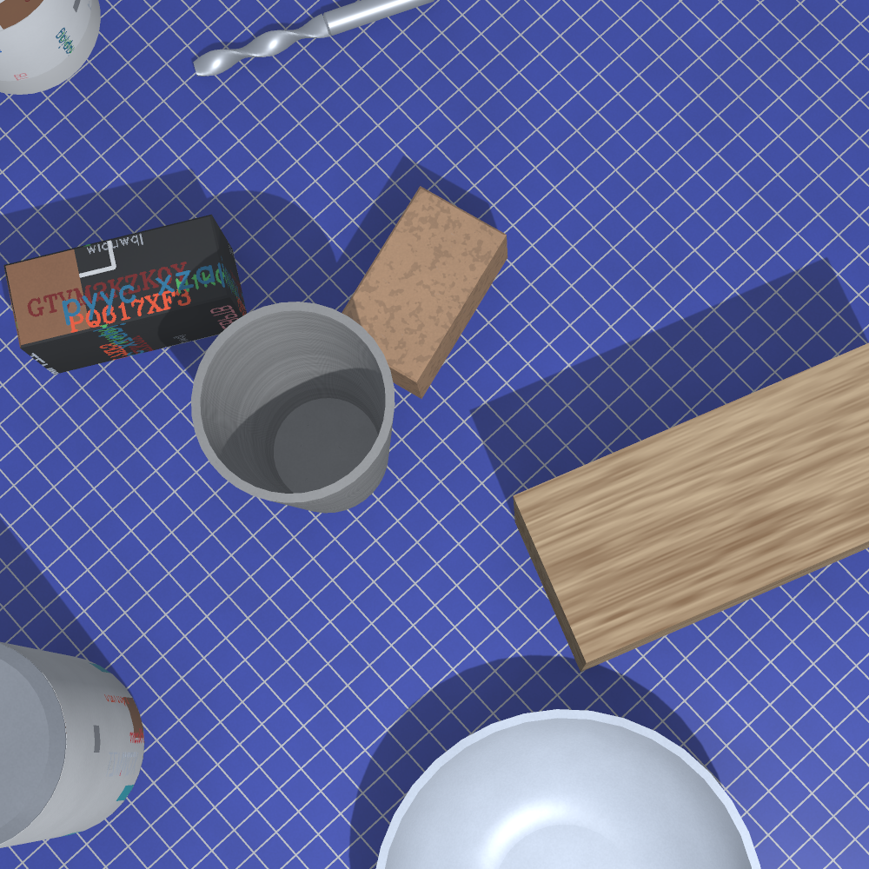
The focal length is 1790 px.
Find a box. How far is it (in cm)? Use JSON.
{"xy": [125, 295], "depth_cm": 64.7}
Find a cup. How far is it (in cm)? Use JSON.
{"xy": [296, 407], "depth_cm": 68.1}
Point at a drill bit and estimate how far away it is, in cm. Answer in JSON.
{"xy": [309, 29], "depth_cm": 70.4}
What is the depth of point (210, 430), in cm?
59.1
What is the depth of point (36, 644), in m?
0.68
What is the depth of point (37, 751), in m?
0.55
